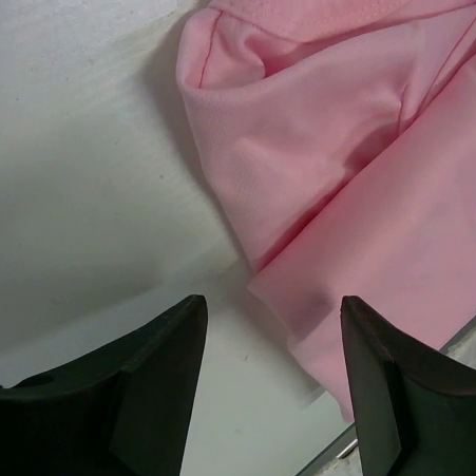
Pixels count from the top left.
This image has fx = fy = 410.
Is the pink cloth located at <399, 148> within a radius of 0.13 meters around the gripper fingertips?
Yes.

